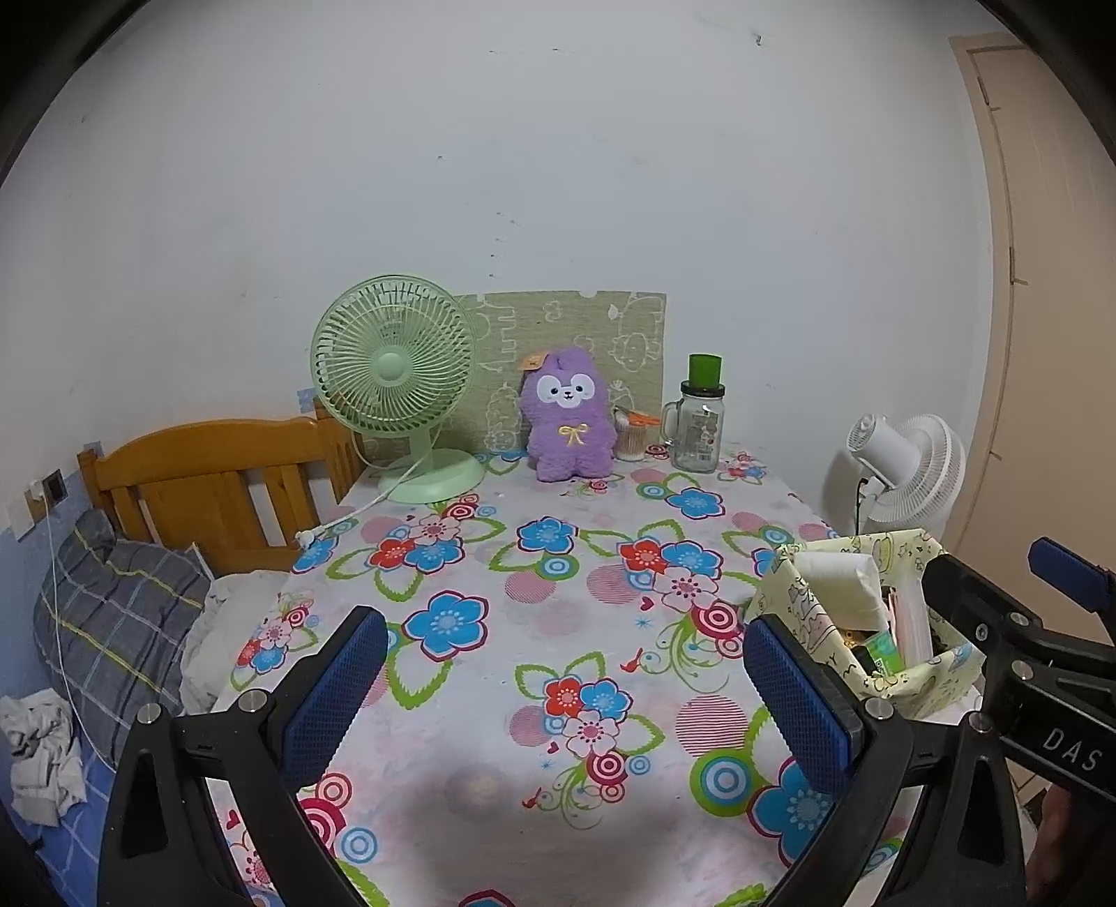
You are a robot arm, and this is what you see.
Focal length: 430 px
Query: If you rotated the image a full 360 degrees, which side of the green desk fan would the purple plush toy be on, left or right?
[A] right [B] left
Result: [A]
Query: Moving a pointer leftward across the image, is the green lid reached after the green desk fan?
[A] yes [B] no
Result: [B]
